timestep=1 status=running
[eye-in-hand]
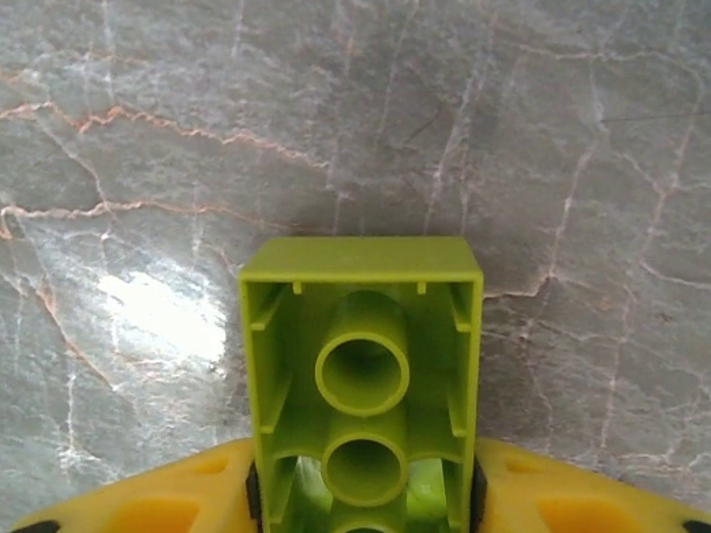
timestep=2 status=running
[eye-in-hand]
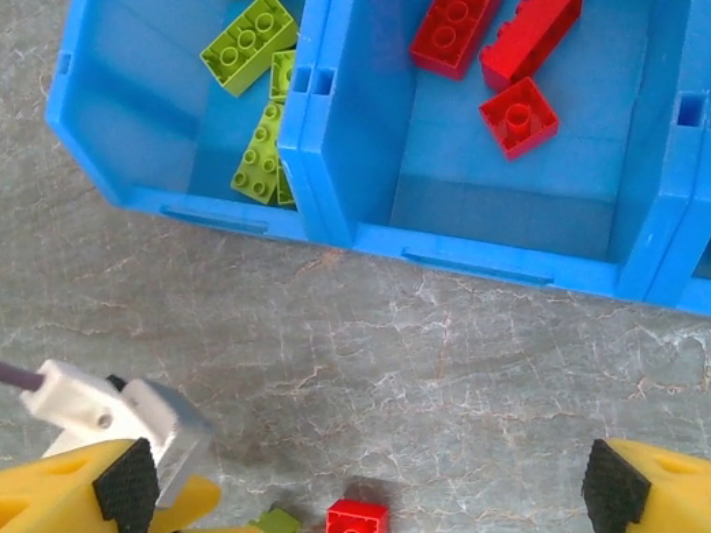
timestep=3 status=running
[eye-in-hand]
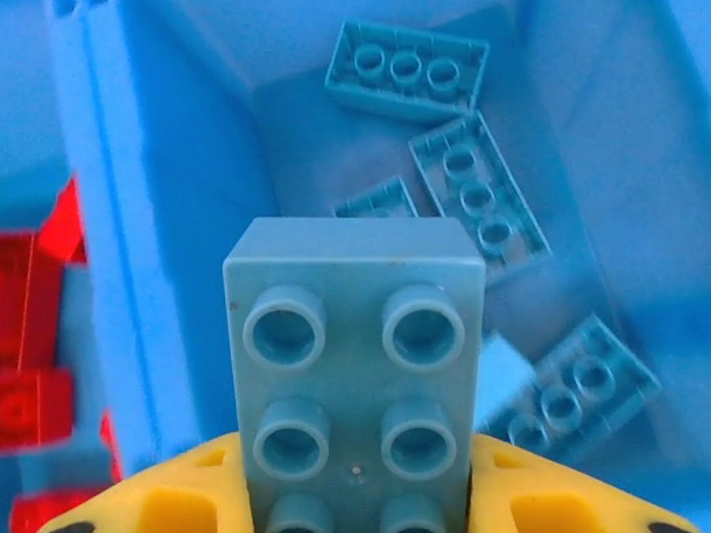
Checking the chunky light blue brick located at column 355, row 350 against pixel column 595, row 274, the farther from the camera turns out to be pixel column 595, row 274.
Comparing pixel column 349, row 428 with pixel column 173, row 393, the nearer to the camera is pixel column 349, row 428.
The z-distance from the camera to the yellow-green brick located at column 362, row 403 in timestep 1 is 77 mm.
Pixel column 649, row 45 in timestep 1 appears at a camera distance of 78 mm.
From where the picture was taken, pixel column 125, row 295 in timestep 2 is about 394 mm away.
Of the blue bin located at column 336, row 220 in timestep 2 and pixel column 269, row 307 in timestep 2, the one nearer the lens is the blue bin located at column 336, row 220 in timestep 2.
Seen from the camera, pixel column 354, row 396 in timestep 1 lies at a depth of 78 mm.
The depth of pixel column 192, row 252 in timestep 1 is 94 mm.
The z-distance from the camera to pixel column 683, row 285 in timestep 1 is 88 mm.
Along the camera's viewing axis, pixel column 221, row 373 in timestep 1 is 101 mm out.
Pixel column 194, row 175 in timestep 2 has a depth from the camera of 381 mm.
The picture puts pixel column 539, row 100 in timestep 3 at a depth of 228 mm.
